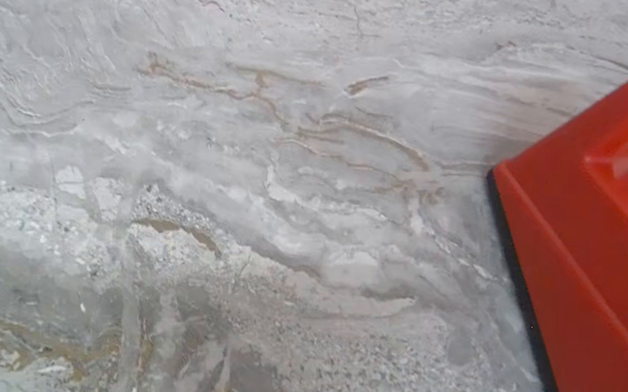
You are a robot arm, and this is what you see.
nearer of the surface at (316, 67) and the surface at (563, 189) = the surface at (563, 189)
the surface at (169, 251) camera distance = 194 millimeters
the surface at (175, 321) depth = 181 millimeters
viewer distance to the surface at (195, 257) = 195 millimeters
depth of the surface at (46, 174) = 194 millimeters
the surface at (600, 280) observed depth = 193 millimeters
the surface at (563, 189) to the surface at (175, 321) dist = 150 millimeters
